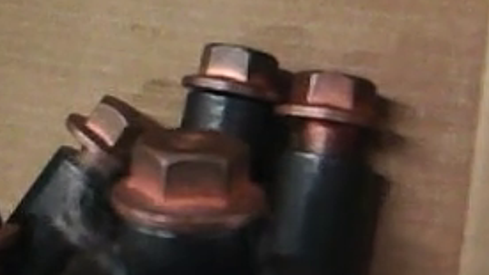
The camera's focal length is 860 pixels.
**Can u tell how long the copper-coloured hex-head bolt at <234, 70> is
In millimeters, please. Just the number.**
16

